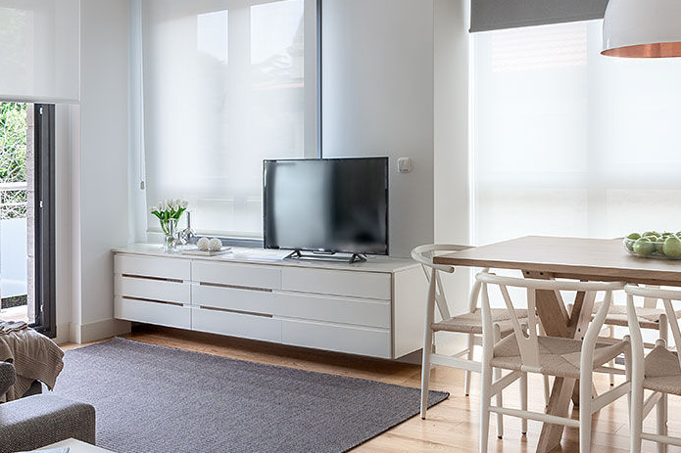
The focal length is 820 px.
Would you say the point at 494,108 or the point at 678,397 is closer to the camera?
the point at 678,397

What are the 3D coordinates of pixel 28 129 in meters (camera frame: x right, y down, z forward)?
(-2.14, -0.67, 5.83)

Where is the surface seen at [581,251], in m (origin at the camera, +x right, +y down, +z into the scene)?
(1.09, 0.11, 3.65)

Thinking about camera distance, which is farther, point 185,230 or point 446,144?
point 185,230

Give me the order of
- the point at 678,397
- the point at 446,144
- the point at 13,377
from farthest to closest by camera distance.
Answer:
the point at 446,144
the point at 678,397
the point at 13,377

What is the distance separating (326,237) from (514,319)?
216cm

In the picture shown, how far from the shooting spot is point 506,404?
4214 millimetres

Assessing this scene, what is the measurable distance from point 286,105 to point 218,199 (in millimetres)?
926

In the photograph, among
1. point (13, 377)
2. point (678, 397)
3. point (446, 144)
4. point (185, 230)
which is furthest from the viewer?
point (185, 230)

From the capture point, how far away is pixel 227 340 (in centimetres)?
577

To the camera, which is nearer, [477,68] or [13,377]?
[13,377]

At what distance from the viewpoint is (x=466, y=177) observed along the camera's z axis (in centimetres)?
522

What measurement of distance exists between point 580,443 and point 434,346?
203 cm

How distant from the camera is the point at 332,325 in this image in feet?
16.2

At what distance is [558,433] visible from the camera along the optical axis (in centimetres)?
348

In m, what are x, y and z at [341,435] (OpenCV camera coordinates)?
(0.01, 0.95, 3.73)

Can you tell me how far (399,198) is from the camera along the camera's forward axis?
5.09 m

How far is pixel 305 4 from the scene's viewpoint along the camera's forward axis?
5387 millimetres

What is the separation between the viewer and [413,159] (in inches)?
197

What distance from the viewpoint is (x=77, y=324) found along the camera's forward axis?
5920 mm

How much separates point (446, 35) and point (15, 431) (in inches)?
140

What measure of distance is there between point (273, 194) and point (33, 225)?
1792 mm

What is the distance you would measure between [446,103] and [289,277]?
1.44 m
